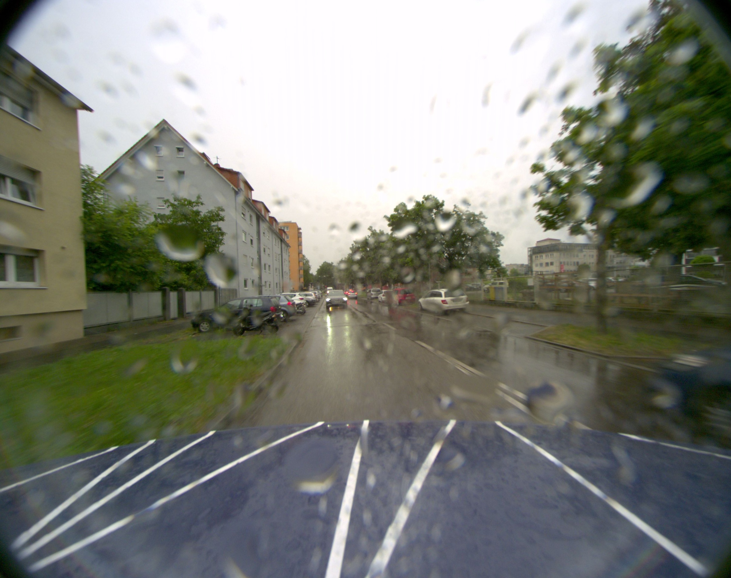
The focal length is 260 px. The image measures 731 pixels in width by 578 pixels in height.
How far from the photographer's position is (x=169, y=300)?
15.3 metres

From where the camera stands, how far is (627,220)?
20.9ft

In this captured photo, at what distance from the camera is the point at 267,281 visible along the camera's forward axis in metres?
39.8

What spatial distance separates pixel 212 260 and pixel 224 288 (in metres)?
8.09

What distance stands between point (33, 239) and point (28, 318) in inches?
100

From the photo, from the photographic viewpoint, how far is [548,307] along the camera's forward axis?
43.2 feet

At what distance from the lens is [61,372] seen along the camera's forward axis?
5.32 meters

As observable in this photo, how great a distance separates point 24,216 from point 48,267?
1698mm

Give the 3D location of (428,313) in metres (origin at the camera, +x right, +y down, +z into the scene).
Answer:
(4.05, 1.38, 16.83)

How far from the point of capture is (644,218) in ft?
19.2

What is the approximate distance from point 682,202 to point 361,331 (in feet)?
31.0

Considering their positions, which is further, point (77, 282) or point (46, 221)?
point (77, 282)

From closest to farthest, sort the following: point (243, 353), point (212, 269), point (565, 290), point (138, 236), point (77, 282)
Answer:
1. point (243, 353)
2. point (77, 282)
3. point (138, 236)
4. point (565, 290)
5. point (212, 269)

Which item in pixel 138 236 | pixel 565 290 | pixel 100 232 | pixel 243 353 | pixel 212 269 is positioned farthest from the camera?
pixel 212 269

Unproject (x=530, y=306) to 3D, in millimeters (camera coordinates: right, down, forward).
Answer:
(9145, 798, 14350)

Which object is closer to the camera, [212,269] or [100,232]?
[100,232]

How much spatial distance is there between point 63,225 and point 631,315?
2101 cm

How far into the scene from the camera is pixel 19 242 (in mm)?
7932

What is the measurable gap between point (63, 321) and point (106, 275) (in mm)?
2552

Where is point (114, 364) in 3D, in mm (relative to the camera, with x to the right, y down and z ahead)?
(-5437, 1565, 5521)

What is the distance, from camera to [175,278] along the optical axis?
1750 centimetres

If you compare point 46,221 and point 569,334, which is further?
point 46,221

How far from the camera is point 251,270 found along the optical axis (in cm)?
3155
